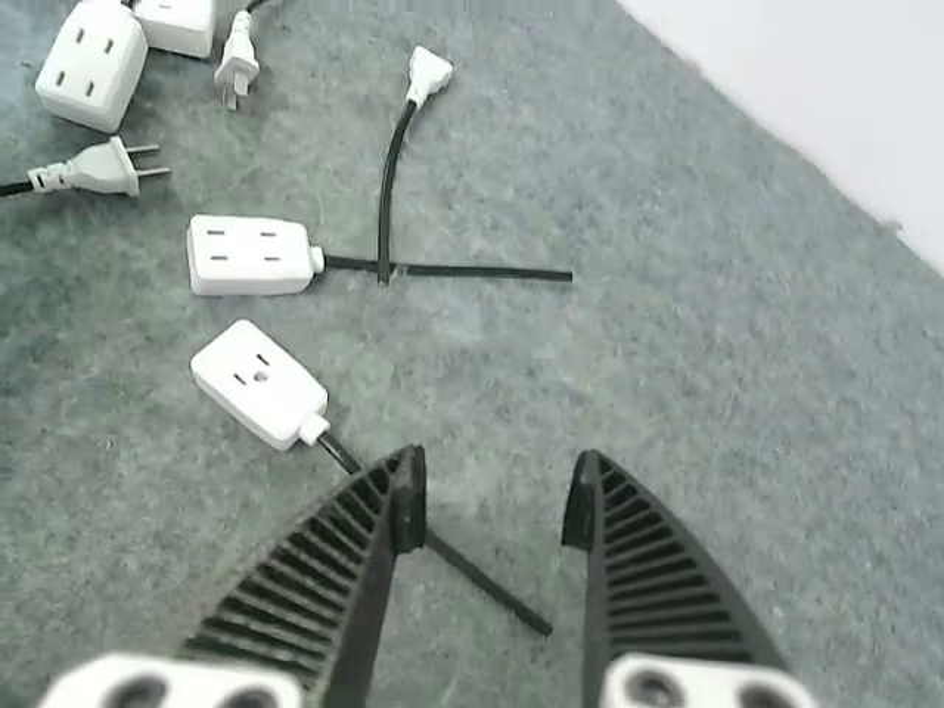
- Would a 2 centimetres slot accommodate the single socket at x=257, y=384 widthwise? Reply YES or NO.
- NO
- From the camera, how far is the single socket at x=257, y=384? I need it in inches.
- ~10.2 inches
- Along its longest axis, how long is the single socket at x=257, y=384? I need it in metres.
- ~0.056 metres
